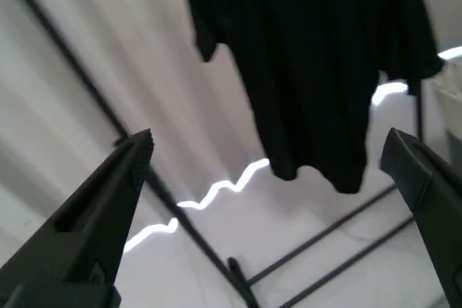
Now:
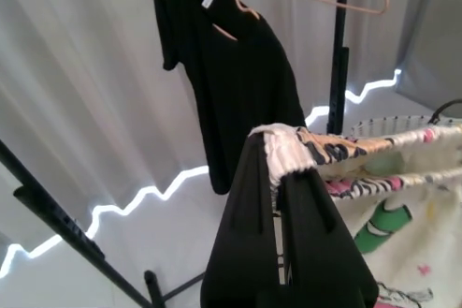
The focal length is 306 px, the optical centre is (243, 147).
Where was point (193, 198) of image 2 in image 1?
[265, 190]
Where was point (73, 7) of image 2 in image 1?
[145, 8]
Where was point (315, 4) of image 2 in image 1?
out of view
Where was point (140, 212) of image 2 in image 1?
[216, 207]
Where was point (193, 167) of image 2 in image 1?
[259, 158]
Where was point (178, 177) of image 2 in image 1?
[247, 169]
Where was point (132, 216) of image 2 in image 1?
[208, 210]
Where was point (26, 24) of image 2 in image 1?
[109, 29]
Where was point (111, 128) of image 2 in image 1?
[184, 122]
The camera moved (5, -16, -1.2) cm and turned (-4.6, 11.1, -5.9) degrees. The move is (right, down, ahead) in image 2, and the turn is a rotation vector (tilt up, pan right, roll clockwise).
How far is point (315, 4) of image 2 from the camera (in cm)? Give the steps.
Match in image 1: out of view, so can't triangulate
Depth by eye ≈ 121.7 cm
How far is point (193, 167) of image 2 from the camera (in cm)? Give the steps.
Match in image 1: (259, 158)
Lens distortion: small
Corrected for the turn = (259, 158) rotated by (4.6, -11.1, 5.9) degrees = (200, 132)
Parallax in y = 132 - 167 = -35 px
Pixels from centre = 132 - 147 = -15 px
Depth = (focal length × move down - pixels from centre × move ahead) / parallax = (306 × (-16) - (-15) × (-1.2)) / (-35) = (-4896 - 18) / (-35) = -4914 / (-35) = 140.4 cm
